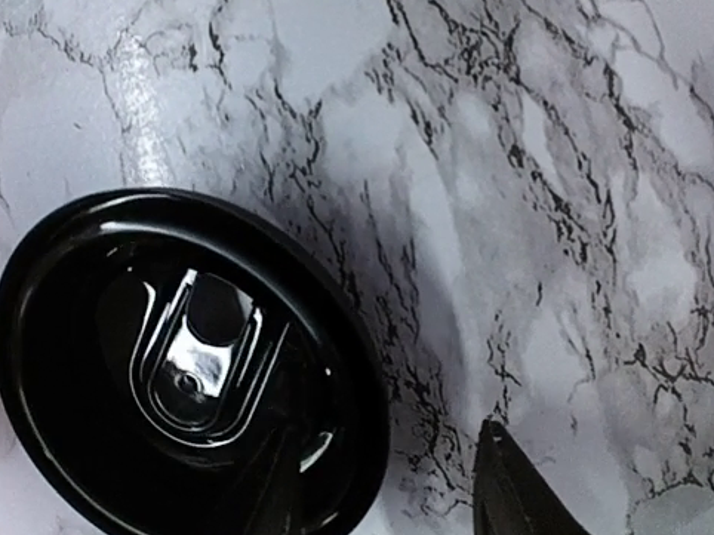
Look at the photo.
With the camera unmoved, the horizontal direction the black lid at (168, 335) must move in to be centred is right.
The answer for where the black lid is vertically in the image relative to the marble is down.
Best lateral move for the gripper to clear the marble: left.
